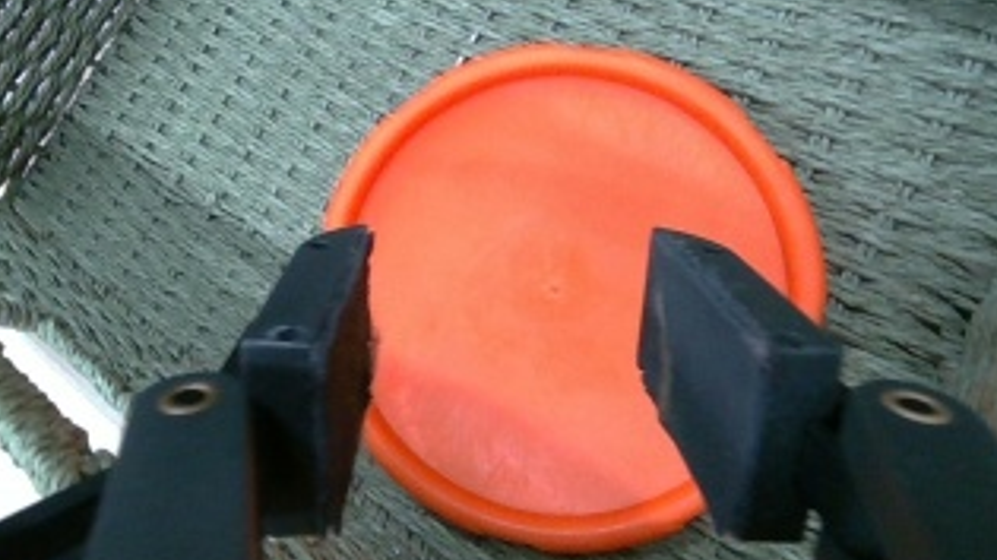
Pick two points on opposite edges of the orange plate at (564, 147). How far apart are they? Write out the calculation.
Actual span ≈ 15.4 cm
Edge pixels: (425, 501), (688, 72)
Span in pixels = √((688 − 425)² + (501 − 72)²) = 503 px
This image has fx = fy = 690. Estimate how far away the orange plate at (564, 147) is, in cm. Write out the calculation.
Depth = focal length × actual span / span in pixels = 690 × 15.4 / 503 = 21.1 cm
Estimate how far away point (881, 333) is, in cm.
19.3
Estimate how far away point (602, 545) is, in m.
0.19
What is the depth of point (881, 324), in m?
0.20
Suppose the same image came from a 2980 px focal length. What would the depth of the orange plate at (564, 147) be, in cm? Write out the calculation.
Depth = focal length × actual span / span in pixels = 2980 × 15.4 / 503 = 91.2 cm
